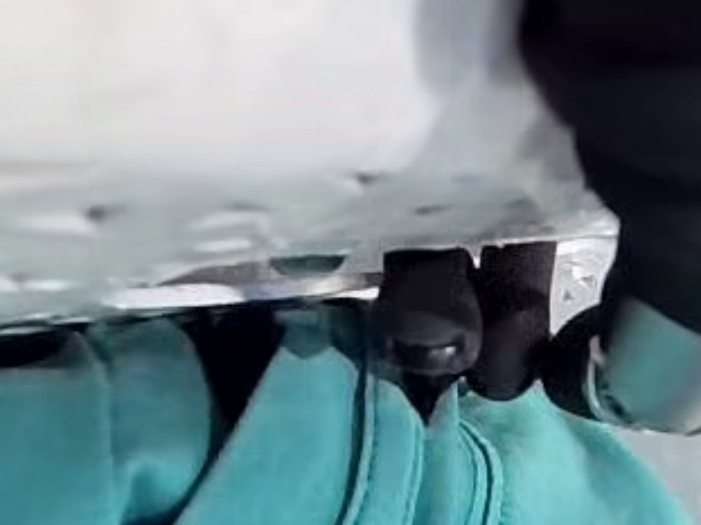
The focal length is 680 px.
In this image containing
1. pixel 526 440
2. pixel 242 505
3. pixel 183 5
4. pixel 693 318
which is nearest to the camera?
pixel 183 5

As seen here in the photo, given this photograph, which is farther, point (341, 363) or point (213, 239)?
point (341, 363)

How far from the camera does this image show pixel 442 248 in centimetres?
10.4

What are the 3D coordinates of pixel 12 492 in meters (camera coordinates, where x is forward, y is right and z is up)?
(0.094, -0.046, -0.031)

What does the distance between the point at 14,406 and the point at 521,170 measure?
76 mm

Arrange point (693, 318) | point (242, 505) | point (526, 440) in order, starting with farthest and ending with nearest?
point (526, 440) > point (242, 505) > point (693, 318)

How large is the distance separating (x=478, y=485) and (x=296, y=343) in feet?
0.139

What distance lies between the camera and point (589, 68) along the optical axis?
5.7 centimetres

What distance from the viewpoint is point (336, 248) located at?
0.312 ft

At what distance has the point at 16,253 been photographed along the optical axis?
73 millimetres

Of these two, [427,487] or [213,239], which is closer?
[213,239]

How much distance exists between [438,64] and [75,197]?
0.035m

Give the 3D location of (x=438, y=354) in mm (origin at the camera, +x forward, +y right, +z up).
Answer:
(103, 13, -14)

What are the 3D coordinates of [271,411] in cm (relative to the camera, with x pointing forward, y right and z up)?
(10.4, -1.2, -2.3)

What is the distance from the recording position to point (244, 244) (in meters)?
0.086

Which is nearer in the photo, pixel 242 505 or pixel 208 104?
pixel 208 104

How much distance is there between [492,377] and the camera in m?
0.117

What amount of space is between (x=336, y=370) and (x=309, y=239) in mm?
30

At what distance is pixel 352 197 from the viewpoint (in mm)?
77

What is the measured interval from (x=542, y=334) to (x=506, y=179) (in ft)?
0.146

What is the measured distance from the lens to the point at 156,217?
2.80 inches

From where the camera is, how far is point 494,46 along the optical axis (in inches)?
2.51

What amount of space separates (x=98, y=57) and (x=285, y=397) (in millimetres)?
66
